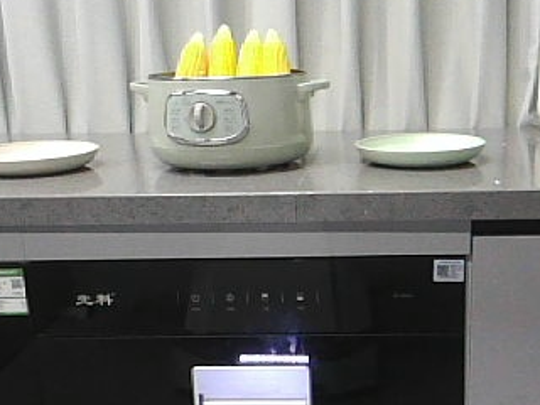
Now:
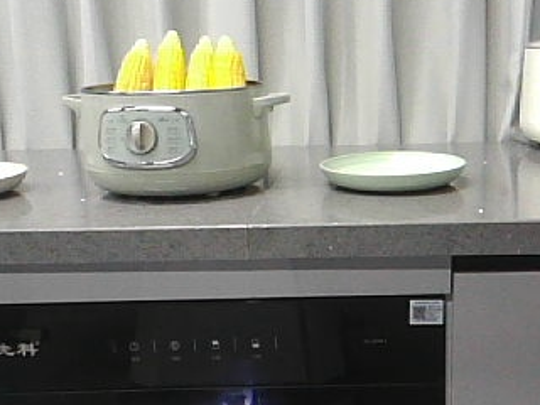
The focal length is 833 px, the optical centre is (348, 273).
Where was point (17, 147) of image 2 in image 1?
[80, 131]
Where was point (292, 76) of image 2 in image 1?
[329, 67]
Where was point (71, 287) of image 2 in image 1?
[142, 245]
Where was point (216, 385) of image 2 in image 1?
[263, 333]
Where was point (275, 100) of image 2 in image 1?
[317, 86]
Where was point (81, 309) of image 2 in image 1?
[151, 265]
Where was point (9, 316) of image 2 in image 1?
[89, 270]
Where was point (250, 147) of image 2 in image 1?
[294, 127]
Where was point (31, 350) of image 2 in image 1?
[107, 300]
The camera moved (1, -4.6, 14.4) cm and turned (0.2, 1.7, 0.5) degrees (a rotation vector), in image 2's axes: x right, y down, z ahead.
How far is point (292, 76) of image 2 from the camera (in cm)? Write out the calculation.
Match in image 1: (329, 67)
Lens distortion: small
Without the rotation = (329, 67) rotated by (-0.2, -1.7, -0.5) degrees = (302, 70)
Parallax in x = 302 − 292 = 10 px
Pixels from centre = 302 − 348 = -46 px
Depth = (focal length × move right − pixels from centre × move ahead) / parallax = (833 × 1 − (-46) × 14.4) / 10 = (833 − (-662.4)) / 10 = 1495.4 / 10 = 149.5 cm
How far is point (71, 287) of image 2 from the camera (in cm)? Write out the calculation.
Match in image 1: (142, 245)
Lens distortion: small
Without the rotation = (142, 245) rotated by (-0.2, -1.7, -0.5) degrees = (115, 250)
Parallax in x = 115 − 71 = 44 px
Pixels from centre = 115 − 348 = -233 px
Depth = (focal length × move right − pixels from centre × move ahead) / parallax = (833 × 1 − (-233) × 14.4) / 44 = (833 − (-3355.2)) / 44 = 4188.2 / 44 = 95.2 cm
